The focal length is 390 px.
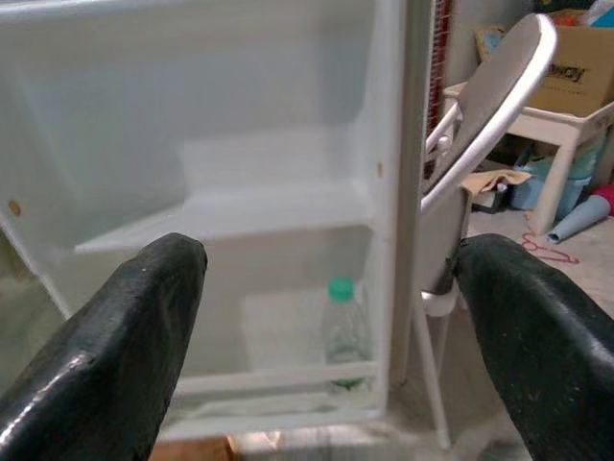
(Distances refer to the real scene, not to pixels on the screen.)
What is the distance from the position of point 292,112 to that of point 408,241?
0.18 metres

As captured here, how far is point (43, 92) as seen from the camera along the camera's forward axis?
0.36 m

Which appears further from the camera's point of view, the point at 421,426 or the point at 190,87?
the point at 421,426

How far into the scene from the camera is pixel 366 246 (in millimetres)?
435

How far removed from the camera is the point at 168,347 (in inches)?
2.95

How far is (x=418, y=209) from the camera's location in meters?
0.41

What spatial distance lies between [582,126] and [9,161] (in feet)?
4.58

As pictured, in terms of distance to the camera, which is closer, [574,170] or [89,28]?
[89,28]

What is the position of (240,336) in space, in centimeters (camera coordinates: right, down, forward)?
(-9.8, 16.3, 57.4)

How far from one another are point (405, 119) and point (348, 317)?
317 millimetres

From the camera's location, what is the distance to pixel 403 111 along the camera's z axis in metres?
0.32

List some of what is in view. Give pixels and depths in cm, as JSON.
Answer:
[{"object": "green cap", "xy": [341, 288], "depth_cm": 48.7}, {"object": "folded ironing board", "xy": [498, 95], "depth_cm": 45.9}]

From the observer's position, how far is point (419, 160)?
371mm

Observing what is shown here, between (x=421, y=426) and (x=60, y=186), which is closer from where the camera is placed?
(x=60, y=186)

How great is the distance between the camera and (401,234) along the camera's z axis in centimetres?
39.8

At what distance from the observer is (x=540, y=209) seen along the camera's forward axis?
133.8cm

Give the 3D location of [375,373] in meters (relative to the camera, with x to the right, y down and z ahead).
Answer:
(0.093, 0.196, 0.518)

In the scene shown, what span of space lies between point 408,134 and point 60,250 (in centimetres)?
36.3
